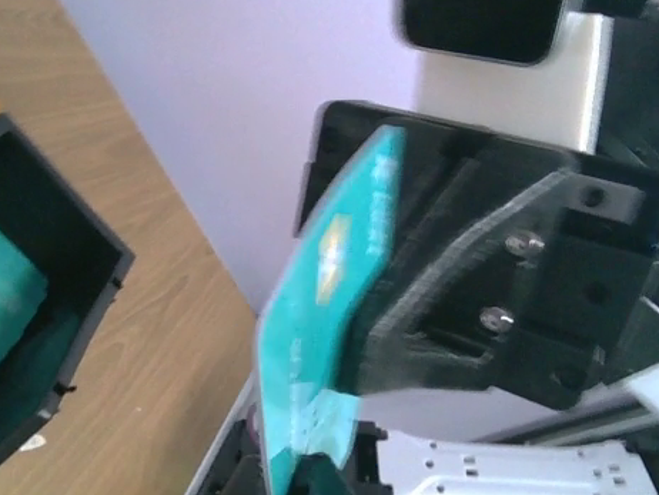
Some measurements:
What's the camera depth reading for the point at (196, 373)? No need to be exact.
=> 514 mm
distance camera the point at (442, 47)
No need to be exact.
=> 159 mm
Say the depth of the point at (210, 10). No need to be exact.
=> 595 mm
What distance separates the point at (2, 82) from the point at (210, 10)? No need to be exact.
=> 237 mm
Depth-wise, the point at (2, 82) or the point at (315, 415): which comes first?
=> the point at (315, 415)
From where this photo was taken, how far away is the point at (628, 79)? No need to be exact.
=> 207 mm
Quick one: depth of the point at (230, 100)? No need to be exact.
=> 622 mm
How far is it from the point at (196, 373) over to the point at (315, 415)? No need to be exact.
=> 448 mm
